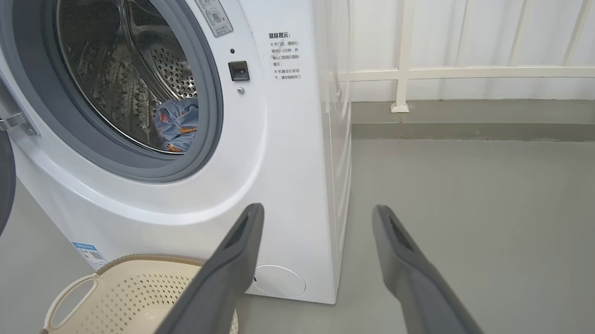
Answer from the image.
Estimate depth: pixel (24, 215).
1) 960 mm
2) 1591 mm
Answer:
1)
Report the depth value at pixel (129, 185).
1) 480 mm
2) 291 mm
3) 106 mm
4) 176 mm
Answer:
1)
In this photo, does pixel (408, 101) lie less than 2900 mm from the point the shot was taken from?
1) Yes
2) No
Answer:
1)
